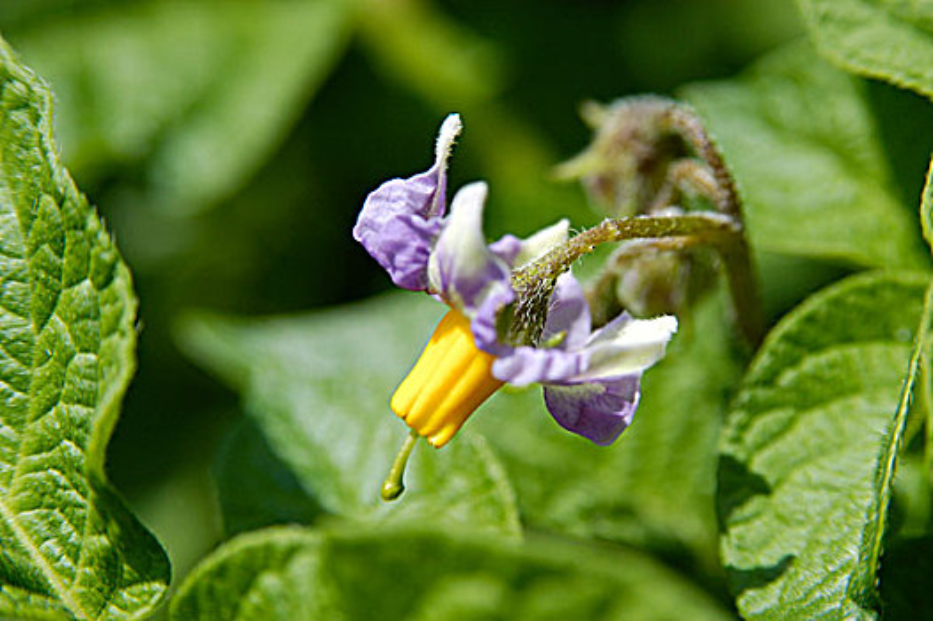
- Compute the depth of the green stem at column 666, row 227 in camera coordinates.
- 9.7cm
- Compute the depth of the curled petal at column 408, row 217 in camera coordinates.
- 8.9cm
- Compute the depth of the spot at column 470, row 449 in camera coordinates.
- 10.7cm
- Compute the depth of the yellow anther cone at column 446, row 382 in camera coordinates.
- 9.1cm
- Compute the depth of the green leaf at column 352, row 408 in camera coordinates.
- 12.3cm
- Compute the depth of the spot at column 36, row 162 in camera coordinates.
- 9.2cm
